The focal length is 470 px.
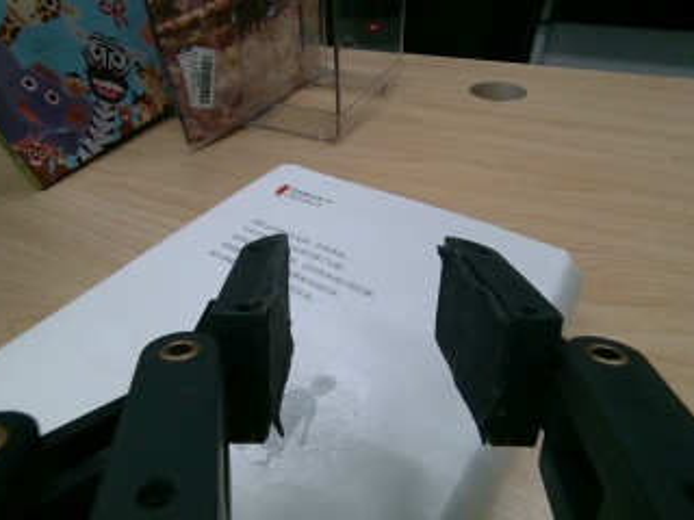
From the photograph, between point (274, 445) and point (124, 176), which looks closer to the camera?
point (274, 445)

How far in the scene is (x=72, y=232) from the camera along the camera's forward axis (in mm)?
271

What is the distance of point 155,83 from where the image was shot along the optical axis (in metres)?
0.385

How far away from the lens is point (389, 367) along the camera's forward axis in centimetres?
14.4

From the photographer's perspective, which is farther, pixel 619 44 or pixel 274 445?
pixel 619 44

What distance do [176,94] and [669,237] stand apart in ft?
1.029

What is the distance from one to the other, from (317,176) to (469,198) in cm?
10.5

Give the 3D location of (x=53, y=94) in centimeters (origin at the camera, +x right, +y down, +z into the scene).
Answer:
(-20.4, -11.5, 31.6)

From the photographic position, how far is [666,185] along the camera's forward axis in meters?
0.297

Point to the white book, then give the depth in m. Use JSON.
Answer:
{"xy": [345, 222], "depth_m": 0.203}

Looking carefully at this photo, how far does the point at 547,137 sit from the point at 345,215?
22.0 centimetres

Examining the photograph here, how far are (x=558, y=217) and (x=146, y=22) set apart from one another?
1.154 feet

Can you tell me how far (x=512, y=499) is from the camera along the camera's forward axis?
0.151 m

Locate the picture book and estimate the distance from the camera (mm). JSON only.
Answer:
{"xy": [46, 74], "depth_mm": 313}

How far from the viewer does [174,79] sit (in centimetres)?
31.7

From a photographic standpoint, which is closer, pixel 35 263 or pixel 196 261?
pixel 196 261

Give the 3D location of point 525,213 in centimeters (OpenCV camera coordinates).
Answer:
(10.2, -2.7, 27.5)

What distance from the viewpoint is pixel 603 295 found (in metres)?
0.222

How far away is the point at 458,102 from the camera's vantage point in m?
0.409

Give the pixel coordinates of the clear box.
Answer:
(335,66)
